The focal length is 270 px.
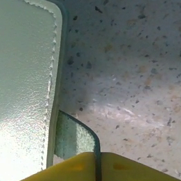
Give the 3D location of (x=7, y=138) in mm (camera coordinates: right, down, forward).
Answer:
(-45, 26, 150)

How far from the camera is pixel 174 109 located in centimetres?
14.0

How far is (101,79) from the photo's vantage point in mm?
141

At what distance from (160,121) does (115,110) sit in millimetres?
24

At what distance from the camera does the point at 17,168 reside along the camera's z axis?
15.5cm

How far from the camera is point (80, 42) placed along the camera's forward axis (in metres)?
0.135

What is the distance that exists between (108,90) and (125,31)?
0.033 m

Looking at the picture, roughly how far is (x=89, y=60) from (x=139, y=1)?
0.125ft

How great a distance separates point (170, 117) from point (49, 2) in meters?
0.084

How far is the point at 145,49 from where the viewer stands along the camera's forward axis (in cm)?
13.0

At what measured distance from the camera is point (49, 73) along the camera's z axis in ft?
0.422

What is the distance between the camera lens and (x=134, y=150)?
154 mm

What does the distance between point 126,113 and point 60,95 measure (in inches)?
1.46

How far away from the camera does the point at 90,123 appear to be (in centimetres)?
15.2

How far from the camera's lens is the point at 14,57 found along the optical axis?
5.22 inches

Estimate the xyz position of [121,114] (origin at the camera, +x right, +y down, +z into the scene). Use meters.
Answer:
(0.017, 0.013, 0.147)

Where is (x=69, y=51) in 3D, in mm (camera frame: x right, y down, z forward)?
(-11, -20, 138)

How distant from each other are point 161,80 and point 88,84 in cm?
3.8
